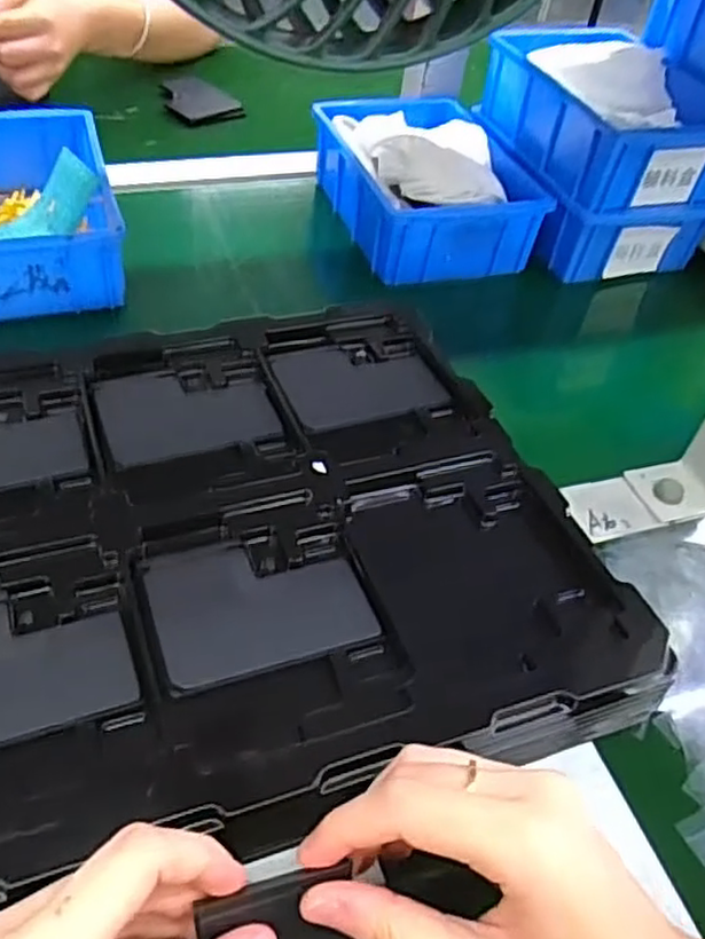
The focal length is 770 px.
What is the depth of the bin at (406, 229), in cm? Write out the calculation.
Edge pixels: (323, 194), (551, 195)
Actual size ~ 19.2 cm
Size in the image = sqrt((551 - 323)**2 + (195 - 194)**2) = 228 px
Distance = focal length * actual size / size in the image = 770 * 19.2 / 228 = 64.8 cm
